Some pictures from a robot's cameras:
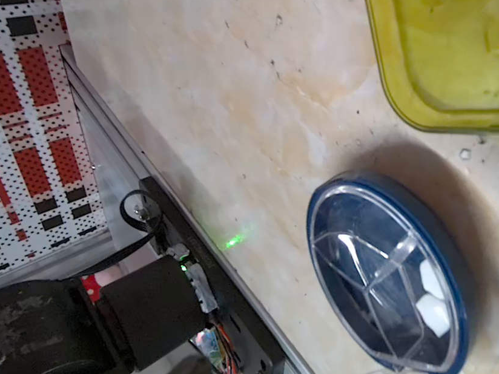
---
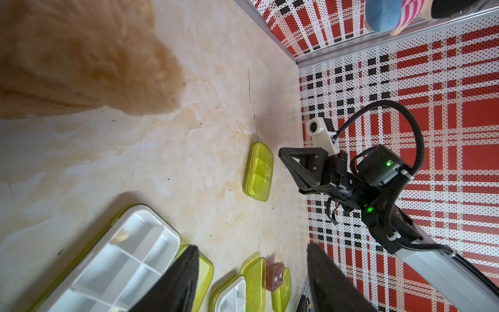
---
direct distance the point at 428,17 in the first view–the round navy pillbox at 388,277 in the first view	7.9 cm.
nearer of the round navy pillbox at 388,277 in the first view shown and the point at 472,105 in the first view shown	The point at 472,105 in the first view shown.
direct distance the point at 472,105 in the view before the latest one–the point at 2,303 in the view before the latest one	29.7 cm.
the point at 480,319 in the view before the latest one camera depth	12.1 cm.
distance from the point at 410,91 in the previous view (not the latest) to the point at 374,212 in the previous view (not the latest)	3.7 cm.
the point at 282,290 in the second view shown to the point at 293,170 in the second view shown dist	27.5 cm.
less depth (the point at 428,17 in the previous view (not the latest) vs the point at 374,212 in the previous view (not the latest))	The point at 428,17 in the previous view (not the latest).
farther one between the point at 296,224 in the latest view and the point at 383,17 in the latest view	The point at 296,224 in the latest view.
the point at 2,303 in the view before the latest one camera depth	30.4 cm.
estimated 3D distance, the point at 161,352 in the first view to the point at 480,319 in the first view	24.6 cm.
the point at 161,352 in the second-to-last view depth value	32.1 cm.
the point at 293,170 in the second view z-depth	30.6 cm.
